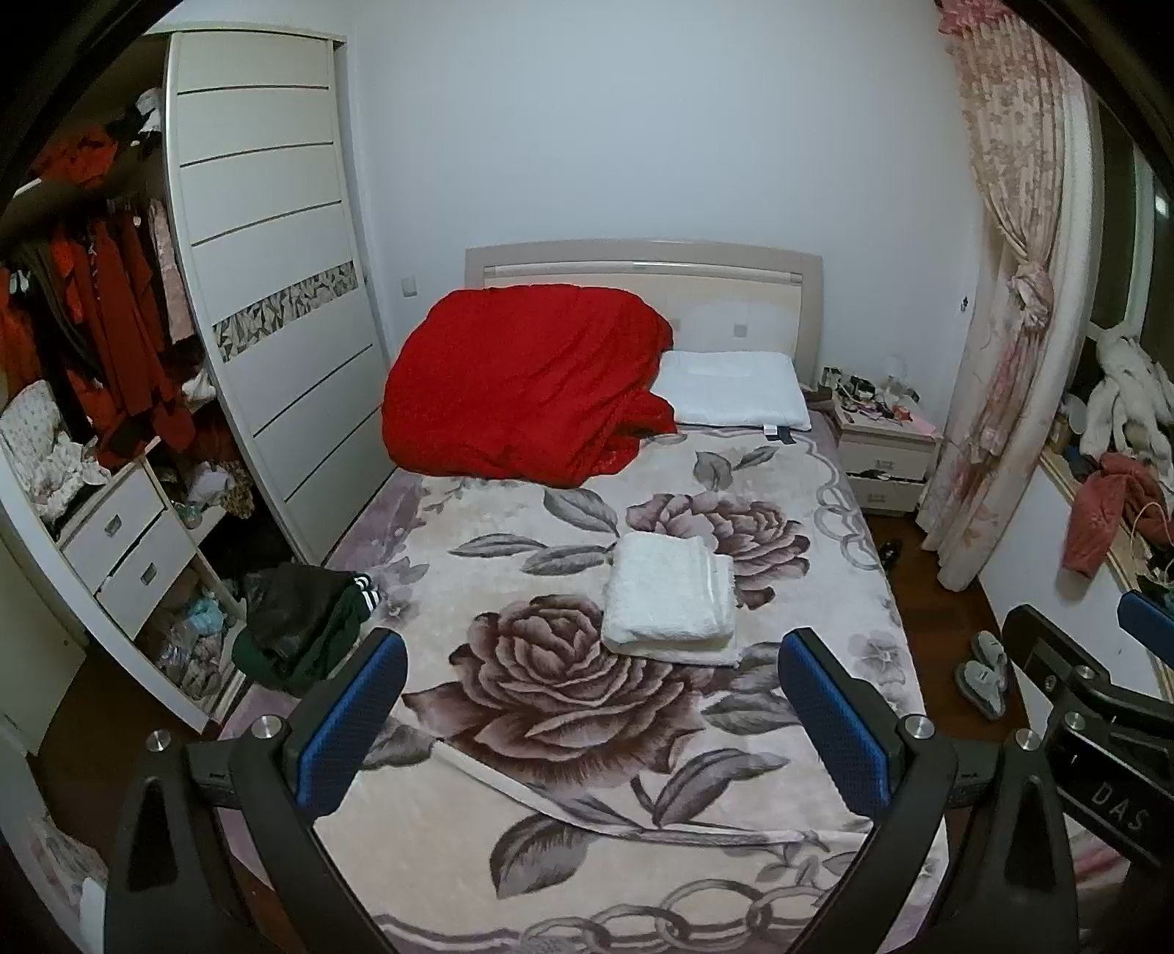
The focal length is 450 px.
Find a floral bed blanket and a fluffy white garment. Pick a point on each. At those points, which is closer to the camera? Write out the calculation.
Floral bed blanket: at (548, 793), depth ≈ 57.5 cm
Fluffy white garment: at (670, 591), depth ≈ 79.0 cm
Comparison: 57.5 < 79.0
Answer: floral bed blanket
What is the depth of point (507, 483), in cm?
122.0
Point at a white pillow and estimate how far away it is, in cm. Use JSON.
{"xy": [723, 389], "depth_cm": 143.0}
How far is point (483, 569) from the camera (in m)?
0.979
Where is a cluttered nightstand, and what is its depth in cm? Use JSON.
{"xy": [886, 455], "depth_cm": 143.5}
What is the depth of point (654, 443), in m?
1.321
